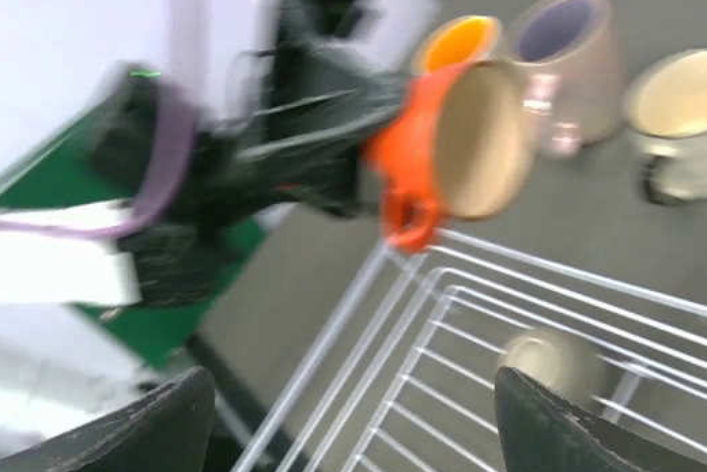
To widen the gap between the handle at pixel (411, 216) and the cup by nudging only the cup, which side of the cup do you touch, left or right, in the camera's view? left
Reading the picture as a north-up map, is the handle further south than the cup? yes
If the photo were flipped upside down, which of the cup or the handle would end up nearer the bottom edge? the cup
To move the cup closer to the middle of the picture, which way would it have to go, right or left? left
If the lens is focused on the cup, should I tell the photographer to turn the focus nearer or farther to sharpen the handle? nearer
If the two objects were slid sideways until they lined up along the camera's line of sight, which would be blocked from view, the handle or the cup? the cup
